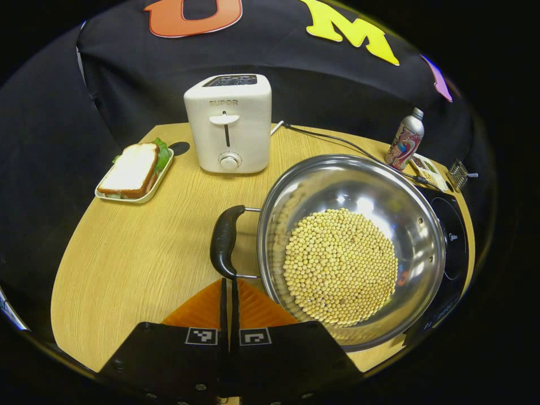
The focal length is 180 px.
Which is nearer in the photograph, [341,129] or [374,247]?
[374,247]

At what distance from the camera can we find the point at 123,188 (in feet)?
0.640

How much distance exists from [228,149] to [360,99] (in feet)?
1.627

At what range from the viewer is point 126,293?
135mm

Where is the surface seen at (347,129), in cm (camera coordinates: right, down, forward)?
(27.6, -27.4, 52.6)

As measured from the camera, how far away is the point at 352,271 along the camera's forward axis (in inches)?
7.48

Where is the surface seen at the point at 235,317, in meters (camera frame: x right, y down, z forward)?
(-0.016, 0.077, 0.084)

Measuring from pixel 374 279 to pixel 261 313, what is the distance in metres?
0.173

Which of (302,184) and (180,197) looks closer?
(302,184)

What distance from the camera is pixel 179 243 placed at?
7.57 inches

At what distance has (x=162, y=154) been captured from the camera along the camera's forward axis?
25.1 centimetres

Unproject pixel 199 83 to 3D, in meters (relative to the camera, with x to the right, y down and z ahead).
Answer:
(-0.088, -0.195, 0.188)

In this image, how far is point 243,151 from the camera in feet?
0.763

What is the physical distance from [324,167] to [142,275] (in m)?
0.265

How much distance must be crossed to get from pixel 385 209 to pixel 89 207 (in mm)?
491

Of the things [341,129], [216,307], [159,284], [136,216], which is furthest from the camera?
[341,129]

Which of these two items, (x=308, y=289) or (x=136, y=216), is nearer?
(x=308, y=289)

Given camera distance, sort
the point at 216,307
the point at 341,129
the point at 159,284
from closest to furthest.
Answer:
the point at 216,307, the point at 159,284, the point at 341,129

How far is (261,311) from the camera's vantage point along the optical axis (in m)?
0.094

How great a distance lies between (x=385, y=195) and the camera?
9.06 inches

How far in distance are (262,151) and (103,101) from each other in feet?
1.727

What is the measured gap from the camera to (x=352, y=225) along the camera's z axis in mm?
229

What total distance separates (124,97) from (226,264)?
22.50 inches
